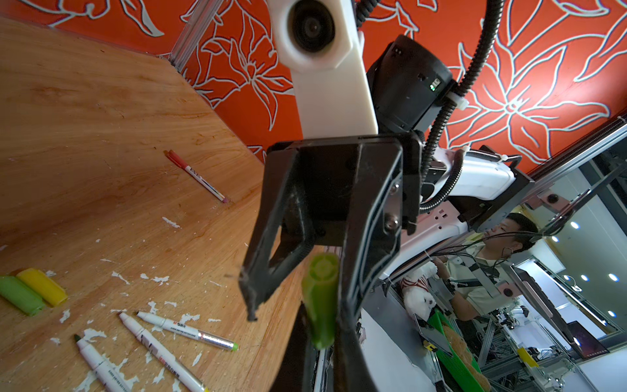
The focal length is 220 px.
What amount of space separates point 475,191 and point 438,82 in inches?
8.44

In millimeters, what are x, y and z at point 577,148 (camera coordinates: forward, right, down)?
(607, 716, -102)

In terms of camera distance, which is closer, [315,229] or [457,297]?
[315,229]

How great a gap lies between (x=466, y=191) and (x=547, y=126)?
0.56m

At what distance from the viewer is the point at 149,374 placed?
0.763 feet

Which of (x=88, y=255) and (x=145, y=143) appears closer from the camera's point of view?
(x=88, y=255)

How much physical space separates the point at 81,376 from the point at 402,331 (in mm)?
759

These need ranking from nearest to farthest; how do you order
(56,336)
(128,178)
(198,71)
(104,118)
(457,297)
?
(56,336), (128,178), (104,118), (198,71), (457,297)

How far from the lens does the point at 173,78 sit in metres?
0.63

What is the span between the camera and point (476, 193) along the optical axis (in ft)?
1.05

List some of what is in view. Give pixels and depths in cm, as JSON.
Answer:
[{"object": "white marker pen", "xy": [184, 331], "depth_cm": 27.1}, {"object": "stubby green plastic pen cap", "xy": [318, 305], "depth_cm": 7.8}]

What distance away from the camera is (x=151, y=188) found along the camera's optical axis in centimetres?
36.5

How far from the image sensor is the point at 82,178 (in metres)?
0.30

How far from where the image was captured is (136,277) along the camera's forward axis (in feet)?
0.91

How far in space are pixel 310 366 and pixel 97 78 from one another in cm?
60.7

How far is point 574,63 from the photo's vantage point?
56.6 centimetres

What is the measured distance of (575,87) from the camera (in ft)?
1.91

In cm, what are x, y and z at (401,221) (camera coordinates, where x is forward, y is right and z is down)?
(12.8, 4.8, 1.8)
